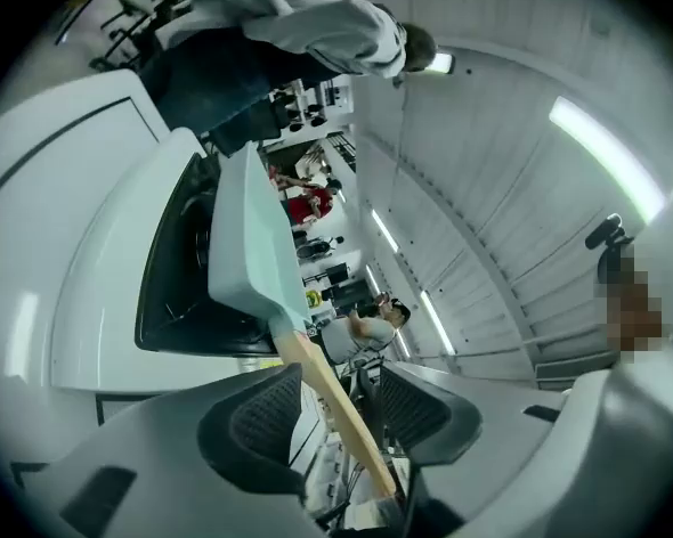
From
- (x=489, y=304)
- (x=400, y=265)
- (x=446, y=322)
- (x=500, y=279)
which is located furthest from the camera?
(x=400, y=265)

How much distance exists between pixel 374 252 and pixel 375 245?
0.201m

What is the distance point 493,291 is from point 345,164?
406.8cm

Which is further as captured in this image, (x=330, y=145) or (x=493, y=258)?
(x=330, y=145)

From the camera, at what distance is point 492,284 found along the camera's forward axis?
1.781 metres

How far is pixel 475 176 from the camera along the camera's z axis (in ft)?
4.855

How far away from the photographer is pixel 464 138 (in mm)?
1350

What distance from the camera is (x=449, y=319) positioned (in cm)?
300.1

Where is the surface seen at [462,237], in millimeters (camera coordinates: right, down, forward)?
(1577, -408, 1844)

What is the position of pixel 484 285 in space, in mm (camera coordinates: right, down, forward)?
(2052, 217, 1924)

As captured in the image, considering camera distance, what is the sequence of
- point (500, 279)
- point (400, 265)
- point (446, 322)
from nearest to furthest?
1. point (500, 279)
2. point (446, 322)
3. point (400, 265)

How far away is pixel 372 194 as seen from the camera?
4044mm

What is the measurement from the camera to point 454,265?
241.3 centimetres

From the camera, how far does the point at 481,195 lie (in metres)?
1.511

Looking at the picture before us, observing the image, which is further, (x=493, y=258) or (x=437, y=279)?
(x=437, y=279)

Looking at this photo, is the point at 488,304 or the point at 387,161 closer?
the point at 488,304

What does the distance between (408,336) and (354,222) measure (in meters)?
3.662

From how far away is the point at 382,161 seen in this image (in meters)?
3.003

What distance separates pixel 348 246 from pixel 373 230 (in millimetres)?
822

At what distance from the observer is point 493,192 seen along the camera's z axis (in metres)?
1.351

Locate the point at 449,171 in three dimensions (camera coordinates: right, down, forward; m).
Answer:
(1.440, -1.271, 1.792)

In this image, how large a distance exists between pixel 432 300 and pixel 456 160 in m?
2.782

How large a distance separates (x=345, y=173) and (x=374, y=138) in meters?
1.232
